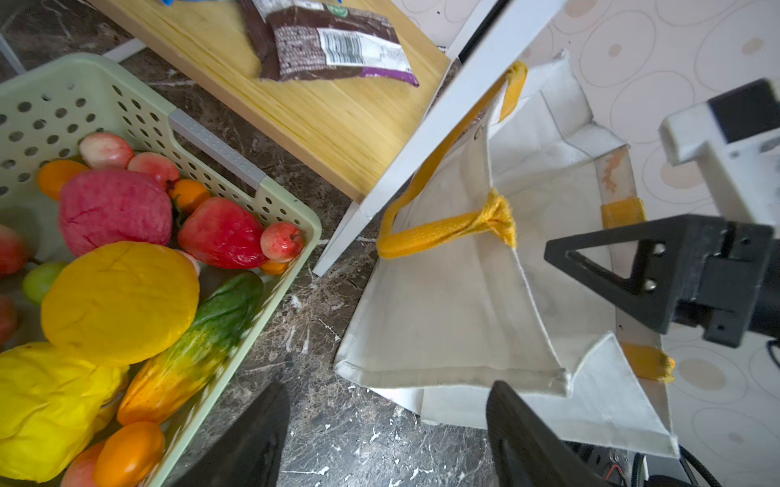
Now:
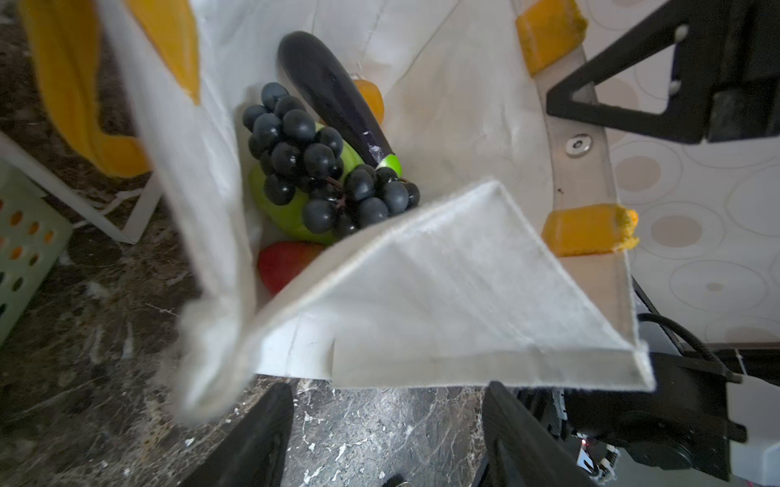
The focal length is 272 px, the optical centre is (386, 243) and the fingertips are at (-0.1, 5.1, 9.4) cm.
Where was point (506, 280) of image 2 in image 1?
[607, 380]
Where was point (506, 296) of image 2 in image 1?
[603, 389]
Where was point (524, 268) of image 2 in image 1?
[618, 377]
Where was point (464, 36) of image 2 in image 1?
[558, 197]
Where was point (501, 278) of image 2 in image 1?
[604, 379]
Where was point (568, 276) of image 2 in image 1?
[640, 388]
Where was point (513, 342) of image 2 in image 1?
[598, 417]
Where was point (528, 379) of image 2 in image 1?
[604, 442]
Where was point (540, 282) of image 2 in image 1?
[626, 387]
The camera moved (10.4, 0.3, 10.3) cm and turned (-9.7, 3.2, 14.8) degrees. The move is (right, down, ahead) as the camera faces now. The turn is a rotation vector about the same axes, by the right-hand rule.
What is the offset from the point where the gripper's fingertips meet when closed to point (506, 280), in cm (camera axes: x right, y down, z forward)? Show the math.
Match in image 1: (607, 380)
Lens distortion: small
Corrected for the turn = (607, 380) rotated by (9.7, -3.2, -14.8) degrees = (592, 270)
Disparity in x = 592 - 506 = 86 px
Pixels from centre = 592 - 386 = 206 px
Depth = (focal length * move right - pixels from centre * move ahead) / disparity = (272 * 10.4 - 206 * 10.3) / 86 = (2828.8 - 2121.8) / 86 = 707 / 86 = 8.2 cm
Right of the camera = (x - centre x) * depth / focal length = (506 - 386) * 8.2 / 272 = 3.6 cm
Down from the camera = (y - centre y) * depth / focal length = (280 - 243) * 8.2 / 272 = 1.1 cm
From the fingertips = (right, down, depth) - fingertips = (3.6, 1.1, 8.2) - (-0.1, 5.1, 9.4) = (3.7, -4.0, -1.2) cm
Between the fingers? no
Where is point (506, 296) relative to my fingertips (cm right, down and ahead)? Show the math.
Match in image 1: (603, 389)
Lens distortion: small
Corrected for the turn = (603, 389) rotated by (9.7, -3.2, -14.8) degrees = (590, 279)
Disparity in x = 590 - 506 = 84 px
Pixels from centre = 590 - 386 = 204 px
Depth = (focal length * move right - pixels from centre * move ahead) / disparity = (272 * 10.4 - 204 * 10.3) / 84 = (2828.8 - 2101.2) / 84 = 727.6 / 84 = 8.7 cm
Right of the camera = (x - centre x) * depth / focal length = (506 - 386) * 8.7 / 272 = 3.8 cm
Down from the camera = (y - centre y) * depth / focal length = (296 - 243) * 8.7 / 272 = 1.7 cm
From the fingertips = (right, down, depth) - fingertips = (3.8, 1.7, 8.7) - (-0.1, 5.1, 9.4) = (3.9, -3.4, -0.7) cm
Between the fingers? no
